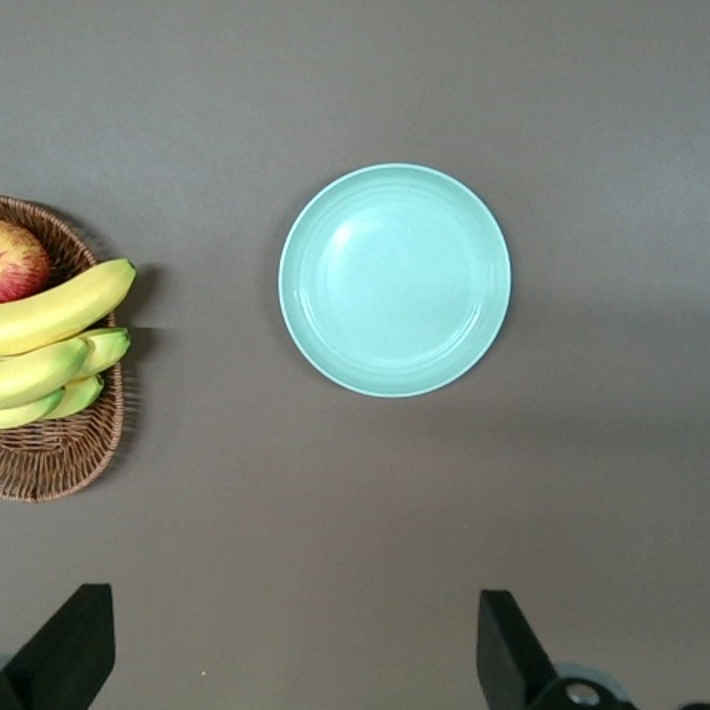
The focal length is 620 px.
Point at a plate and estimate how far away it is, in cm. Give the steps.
Position in the image: (392, 275)
Opposite edges: (394, 163), (394, 395)
Apparent size = 395 - 163 = 232 px
True size ≈ 19.9 cm
Distance from the camera = focal length × true size / apparent size = 620 × 19.9 / 232 = 53.2 cm
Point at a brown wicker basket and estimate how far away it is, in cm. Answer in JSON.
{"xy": [45, 459], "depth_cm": 59.9}
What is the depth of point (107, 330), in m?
0.522
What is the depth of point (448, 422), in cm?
58.6
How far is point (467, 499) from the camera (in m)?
0.604
